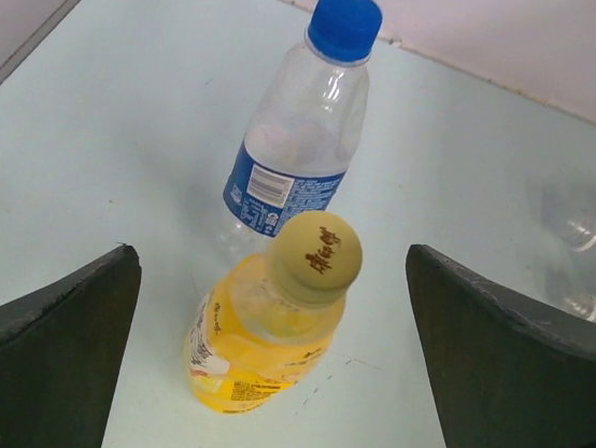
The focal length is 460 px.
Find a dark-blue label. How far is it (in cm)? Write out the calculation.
Pixel: (268, 195)
Opposite edges: (228, 181), (321, 209)
Size in pixels = √((321 - 228)² + (209 - 181)²) = 97 px
Physical size ≈ 6.3 cm
Depth = focal length × physical size / size in pixels = 460 × 6.3 / 97 = 29.9 cm
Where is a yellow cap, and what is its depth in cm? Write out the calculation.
Pixel: (315, 248)
Opposite edges: (286, 298), (342, 220)
Size in pixels = √((342 - 286)² + (298 - 220)²) = 96 px
Physical size ≈ 3.2 cm
Depth = focal length × physical size / size in pixels = 460 × 3.2 / 96 = 15.3 cm
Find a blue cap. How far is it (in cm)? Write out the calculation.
Pixel: (344, 27)
Opposite edges: (313, 13), (376, 37)
Size in pixels = √((376 - 313)² + (37 - 13)²) = 67 px
Physical size ≈ 2.9 cm
Depth = focal length × physical size / size in pixels = 460 × 2.9 / 67 = 19.9 cm
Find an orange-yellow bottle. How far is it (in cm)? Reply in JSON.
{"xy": [271, 310], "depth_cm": 16.9}
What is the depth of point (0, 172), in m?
0.372
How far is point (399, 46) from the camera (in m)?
0.594
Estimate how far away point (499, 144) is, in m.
0.521
